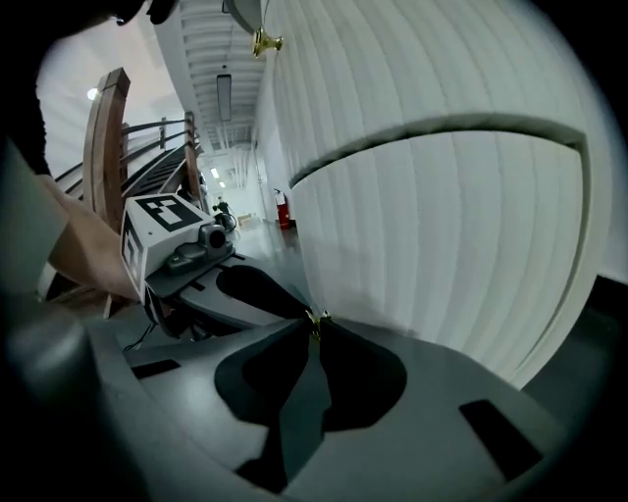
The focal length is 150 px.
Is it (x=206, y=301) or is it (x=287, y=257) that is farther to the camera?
(x=287, y=257)

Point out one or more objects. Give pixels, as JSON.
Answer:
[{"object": "wooden railing", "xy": [103, 147]}]

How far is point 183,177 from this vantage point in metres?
1.693

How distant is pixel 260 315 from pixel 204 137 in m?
4.431

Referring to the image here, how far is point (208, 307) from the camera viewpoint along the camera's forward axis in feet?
0.339

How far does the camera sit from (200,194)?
2.036m

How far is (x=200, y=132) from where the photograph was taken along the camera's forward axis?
2.242m

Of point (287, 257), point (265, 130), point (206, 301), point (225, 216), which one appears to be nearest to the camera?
point (206, 301)

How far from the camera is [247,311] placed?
0.370 ft

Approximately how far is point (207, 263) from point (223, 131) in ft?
13.984

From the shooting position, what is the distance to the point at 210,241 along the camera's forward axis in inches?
5.43

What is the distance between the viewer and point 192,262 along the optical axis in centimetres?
12.3

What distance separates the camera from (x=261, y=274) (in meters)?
0.152

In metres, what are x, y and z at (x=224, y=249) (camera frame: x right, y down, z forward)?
(-0.103, 0.001, 0.151)

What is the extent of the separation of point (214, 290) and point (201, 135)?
4234 mm

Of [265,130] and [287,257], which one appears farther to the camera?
[265,130]

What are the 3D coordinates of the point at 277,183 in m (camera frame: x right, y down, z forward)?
(-0.545, -0.911, 1.959)

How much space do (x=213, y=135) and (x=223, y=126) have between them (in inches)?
19.63
